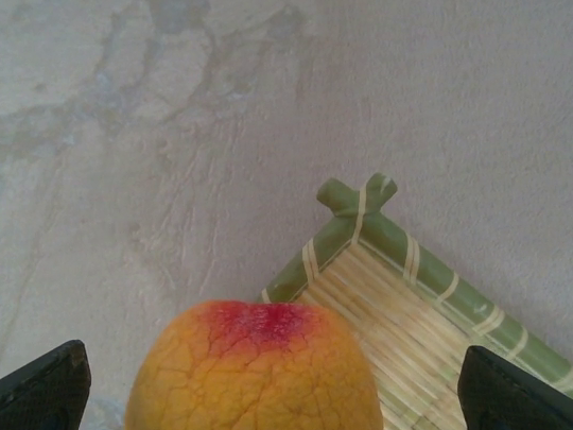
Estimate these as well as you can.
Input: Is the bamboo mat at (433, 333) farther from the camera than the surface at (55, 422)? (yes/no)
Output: Yes.
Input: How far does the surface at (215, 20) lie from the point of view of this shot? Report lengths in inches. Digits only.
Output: 6.8
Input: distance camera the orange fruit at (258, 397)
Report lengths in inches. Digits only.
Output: 2.8
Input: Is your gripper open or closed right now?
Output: My gripper is open, with its two fingers wide apart.
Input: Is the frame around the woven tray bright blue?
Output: No, it's green.
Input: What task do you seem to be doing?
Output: Probably picking up or placing a fruit.
